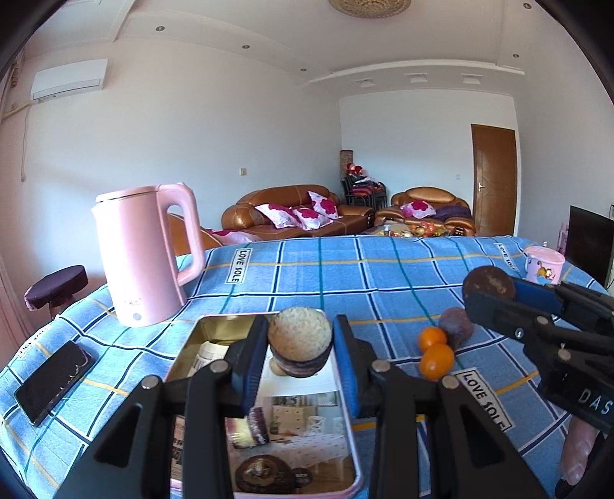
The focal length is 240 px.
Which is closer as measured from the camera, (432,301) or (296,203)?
(432,301)

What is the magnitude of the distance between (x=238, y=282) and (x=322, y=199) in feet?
9.845

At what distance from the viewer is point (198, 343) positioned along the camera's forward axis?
0.804ft

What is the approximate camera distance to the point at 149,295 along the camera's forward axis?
0.309m

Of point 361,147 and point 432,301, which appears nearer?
point 432,301

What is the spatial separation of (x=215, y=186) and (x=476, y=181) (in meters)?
4.114

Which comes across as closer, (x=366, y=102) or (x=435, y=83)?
(x=435, y=83)

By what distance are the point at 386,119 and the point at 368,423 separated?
4.749 m

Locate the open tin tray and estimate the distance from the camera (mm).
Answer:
[215,326], 268 mm

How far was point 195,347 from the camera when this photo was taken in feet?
0.769

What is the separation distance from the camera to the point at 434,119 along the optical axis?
311.6 centimetres

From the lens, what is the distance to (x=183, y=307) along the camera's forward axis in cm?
37.1

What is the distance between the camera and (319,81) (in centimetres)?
323.4

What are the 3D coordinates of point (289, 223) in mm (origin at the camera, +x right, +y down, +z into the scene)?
(-109, -385, 2339)

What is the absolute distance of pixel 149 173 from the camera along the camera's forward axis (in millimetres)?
1784

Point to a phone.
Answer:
[54, 380]

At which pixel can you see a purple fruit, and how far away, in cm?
[456, 324], 22.3 cm

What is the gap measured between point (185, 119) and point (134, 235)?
2.399 m

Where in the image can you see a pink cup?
(544, 265)

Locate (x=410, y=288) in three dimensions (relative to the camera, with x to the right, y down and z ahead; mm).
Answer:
(186, 45, 367)

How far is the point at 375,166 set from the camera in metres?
4.069

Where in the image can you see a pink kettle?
(148, 253)

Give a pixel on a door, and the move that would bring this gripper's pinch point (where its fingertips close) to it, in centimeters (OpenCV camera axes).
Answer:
[494, 179], offset (337.8, -148.4, 271.0)
